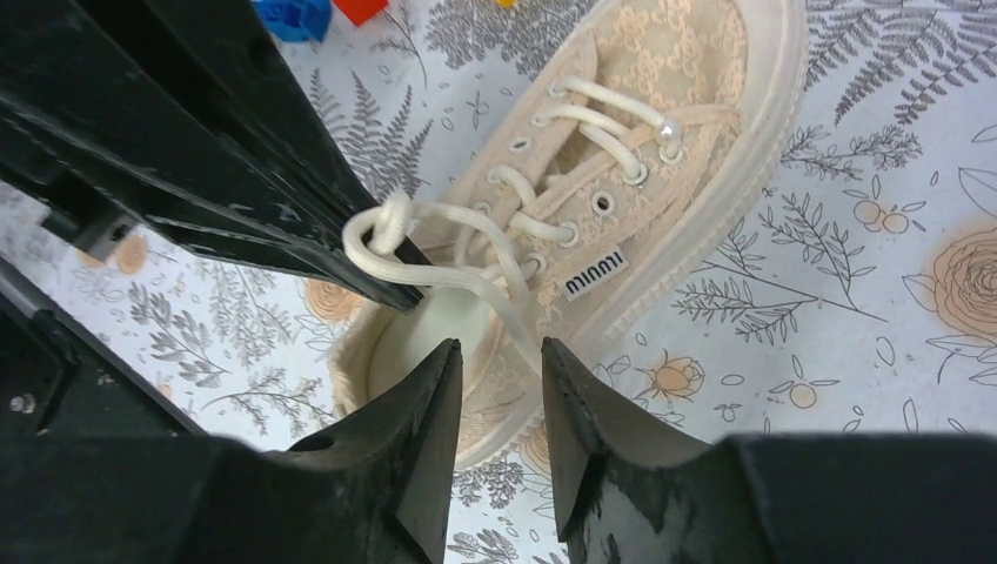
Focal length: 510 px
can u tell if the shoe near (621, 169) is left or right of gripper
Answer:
right
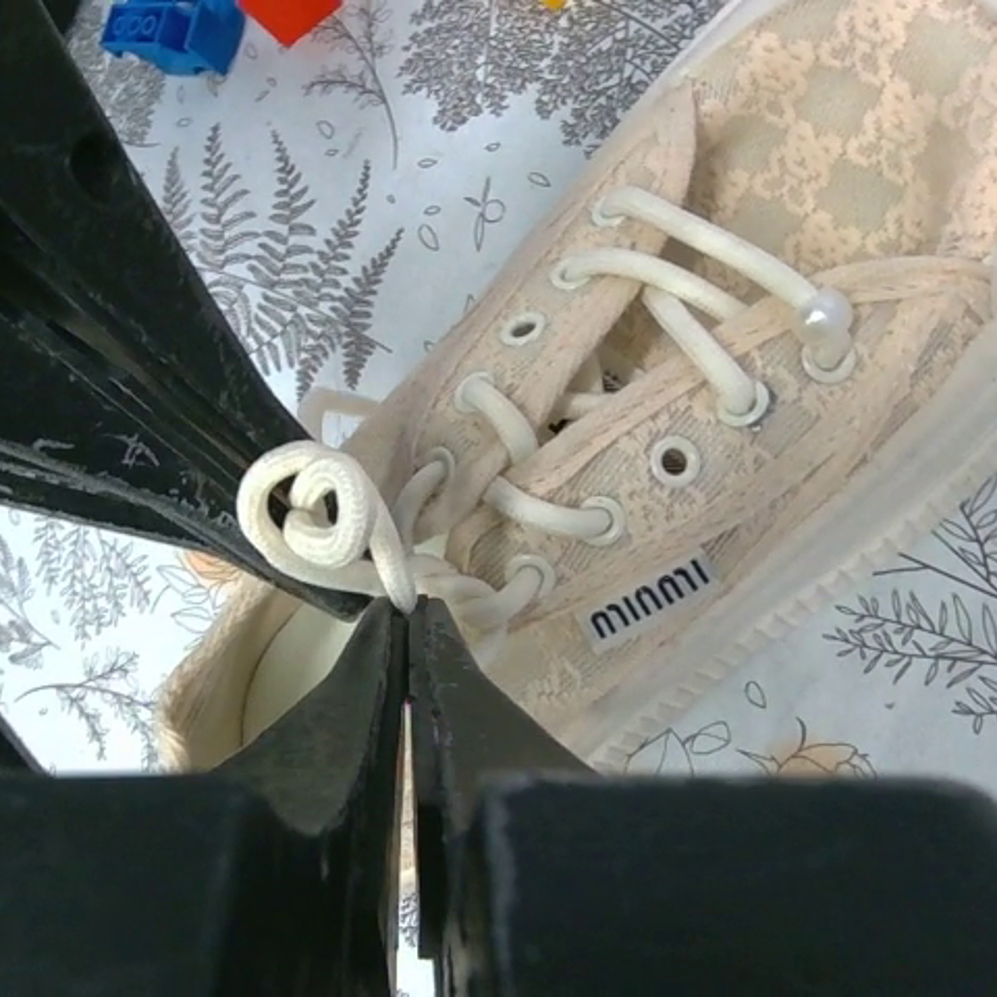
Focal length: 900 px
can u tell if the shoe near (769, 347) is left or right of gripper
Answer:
right
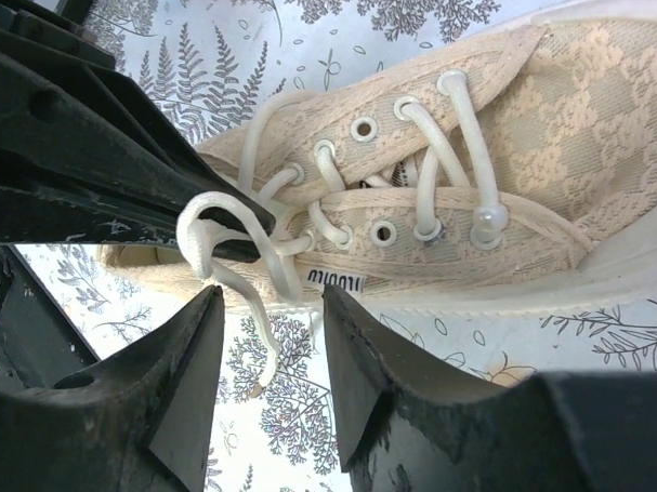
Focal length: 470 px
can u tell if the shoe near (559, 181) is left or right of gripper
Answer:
right
